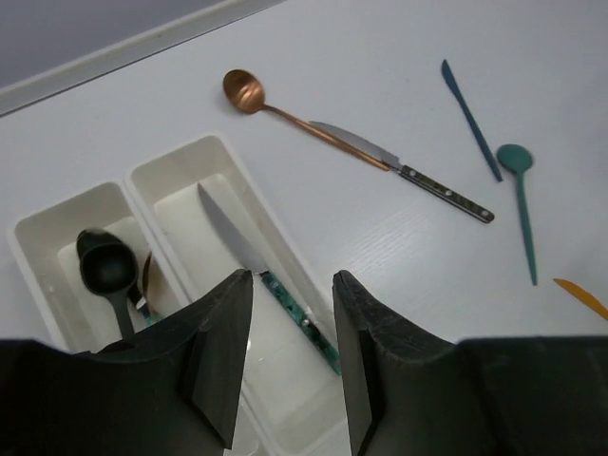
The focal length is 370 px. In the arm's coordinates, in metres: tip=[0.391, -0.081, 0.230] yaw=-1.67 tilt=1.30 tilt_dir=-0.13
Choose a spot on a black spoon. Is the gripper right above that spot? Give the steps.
Black spoon: pixel (108, 263)
Going straight down, the gripper lands at: (280, 340)
Gap right in the image ≈ -0.153 m
Gap up in the image ≈ 0.060 m
Image right, in the arm's axes = (cos(yaw), sin(yaw)) = (cos(-1.67), sin(-1.67)) = (-0.099, -0.995)
Image up, in the arm's axes = (-sin(yaw), cos(yaw)) = (0.995, -0.099)
Move = gap right * image right + gap up * image up = -0.153 * (-0.099, -0.995) + 0.060 * (0.995, -0.099) = (0.075, 0.146) m
New position = tip + move = (0.391, -0.081) + (0.075, 0.146) = (0.466, 0.065) m
Distance to move = sqrt(0.075^2 + 0.146^2) = 0.164 m
Lined up (within 0.02 m)? 0.164 >= 0.02, so no
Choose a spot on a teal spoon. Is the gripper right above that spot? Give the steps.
Teal spoon: pixel (514, 157)
Going straight down, the gripper lands at: (280, 340)
Gap right in the image ≈ 0.278 m
Gap up in the image ≈ 0.214 m
Image right, in the arm's axes = (cos(yaw), sin(yaw)) = (cos(-1.67), sin(-1.67)) = (-0.099, -0.995)
Image up, in the arm's axes = (-sin(yaw), cos(yaw)) = (0.995, -0.099)
Move = gap right * image right + gap up * image up = 0.278 * (-0.099, -0.995) + 0.214 * (0.995, -0.099) = (0.185, -0.298) m
New position = tip + move = (0.391, -0.081) + (0.185, -0.298) = (0.576, -0.379) m
Distance to move = sqrt(0.185^2 + (-0.298)^2) = 0.351 m
Lined up (within 0.02 m)? 0.351 >= 0.02, so no
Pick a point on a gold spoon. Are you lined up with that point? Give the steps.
Gold spoon: pixel (243, 89)
Going straight down, the gripper lands at: (280, 340)
Gap right in the image ≈ -0.047 m
Gap up in the image ≈ 0.268 m
Image right, in the arm's axes = (cos(yaw), sin(yaw)) = (cos(-1.67), sin(-1.67)) = (-0.099, -0.995)
Image up, in the arm's axes = (-sin(yaw), cos(yaw)) = (0.995, -0.099)
Move = gap right * image right + gap up * image up = -0.047 * (-0.099, -0.995) + 0.268 * (0.995, -0.099) = (0.271, 0.020) m
New position = tip + move = (0.391, -0.081) + (0.271, 0.020) = (0.662, -0.061) m
Distance to move = sqrt(0.271^2 + 0.020^2) = 0.272 m
Lined up (within 0.02 m)? 0.272 >= 0.02, so no
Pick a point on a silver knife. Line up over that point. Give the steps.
Silver knife: pixel (408, 173)
Going straight down, the gripper lands at: (280, 340)
Gap right in the image ≈ 0.141 m
Gap up in the image ≈ 0.182 m
Image right, in the arm's axes = (cos(yaw), sin(yaw)) = (cos(-1.67), sin(-1.67)) = (-0.099, -0.995)
Image up, in the arm's axes = (-sin(yaw), cos(yaw)) = (0.995, -0.099)
Move = gap right * image right + gap up * image up = 0.141 * (-0.099, -0.995) + 0.182 * (0.995, -0.099) = (0.167, -0.158) m
New position = tip + move = (0.391, -0.081) + (0.167, -0.158) = (0.558, -0.239) m
Distance to move = sqrt(0.167^2 + (-0.158)^2) = 0.230 m
Lined up before moving (within 0.02 m)? 0.230 >= 0.02, so no
